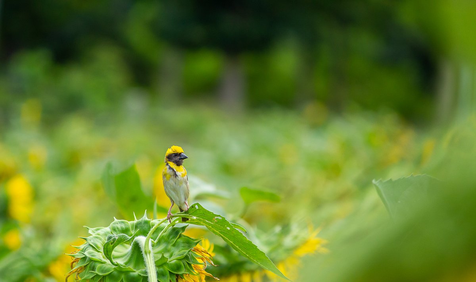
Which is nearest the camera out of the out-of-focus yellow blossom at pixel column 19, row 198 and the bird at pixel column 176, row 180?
It looks like the bird is nearer.
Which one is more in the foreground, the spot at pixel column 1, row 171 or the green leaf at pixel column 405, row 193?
That would be the green leaf at pixel column 405, row 193.
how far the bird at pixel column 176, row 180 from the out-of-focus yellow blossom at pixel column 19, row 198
Looks like 1.42 meters.
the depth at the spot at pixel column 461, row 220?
The depth is 0.73 meters.
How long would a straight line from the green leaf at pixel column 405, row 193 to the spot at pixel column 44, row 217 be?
Looks like 2.06 meters.
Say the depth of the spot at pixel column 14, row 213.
About 2.47 meters from the camera.
